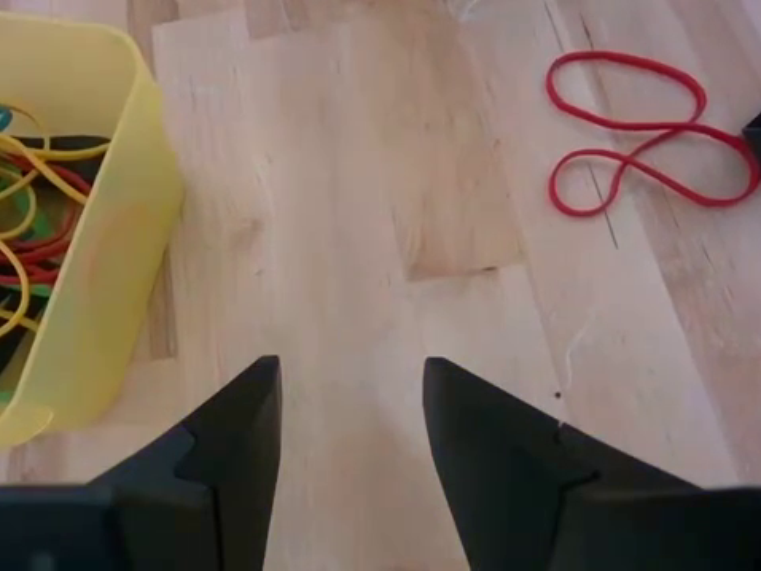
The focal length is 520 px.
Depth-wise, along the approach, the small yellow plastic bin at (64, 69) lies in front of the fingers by 0.088 metres.
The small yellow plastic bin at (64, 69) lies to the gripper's left.
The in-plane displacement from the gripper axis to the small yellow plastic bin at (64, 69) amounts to 0.091 metres to the left and 0.066 metres up.
